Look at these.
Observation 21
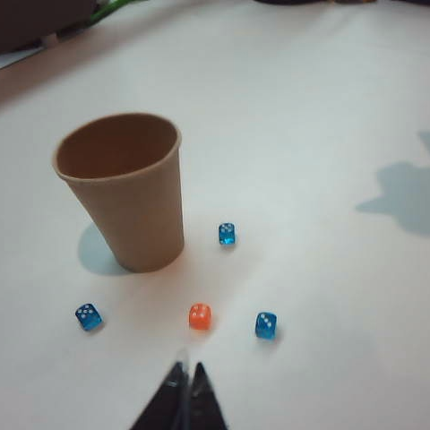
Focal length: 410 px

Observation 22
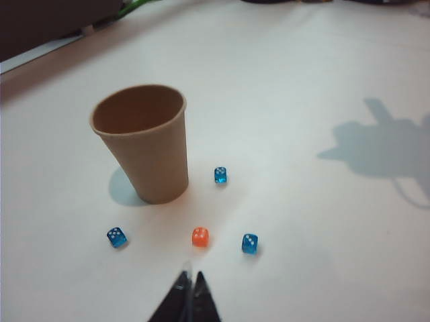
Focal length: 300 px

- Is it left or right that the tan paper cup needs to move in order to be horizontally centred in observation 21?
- right
